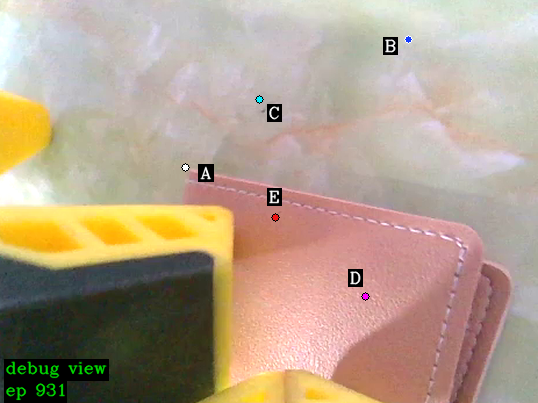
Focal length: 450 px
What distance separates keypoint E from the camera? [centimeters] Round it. 11 centimeters
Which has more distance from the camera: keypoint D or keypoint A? Keypoint A
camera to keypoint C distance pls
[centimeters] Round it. 12 centimeters
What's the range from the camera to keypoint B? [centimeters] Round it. 10 centimeters
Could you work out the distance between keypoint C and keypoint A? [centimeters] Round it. 3 centimeters
